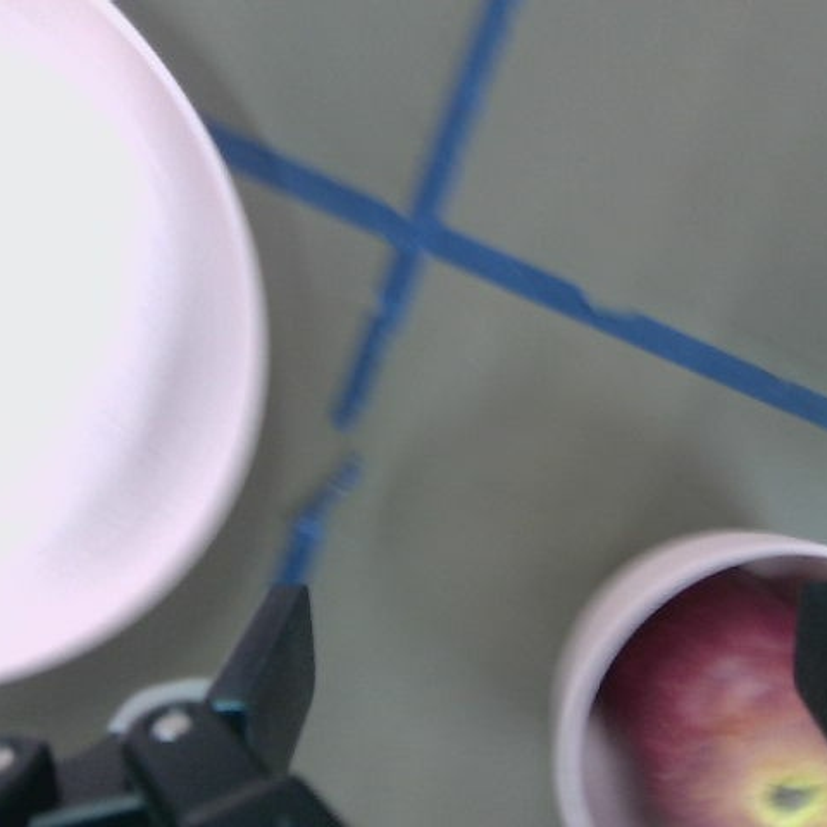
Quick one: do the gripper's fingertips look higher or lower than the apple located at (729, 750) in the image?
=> higher
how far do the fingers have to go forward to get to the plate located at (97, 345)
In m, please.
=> about 0.078 m
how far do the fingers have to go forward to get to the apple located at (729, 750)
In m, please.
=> about 0.044 m
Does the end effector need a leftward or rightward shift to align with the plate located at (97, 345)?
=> left
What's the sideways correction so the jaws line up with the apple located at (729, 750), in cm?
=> 5.0 cm to the right
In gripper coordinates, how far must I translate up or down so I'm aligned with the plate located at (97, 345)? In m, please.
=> 0.041 m up
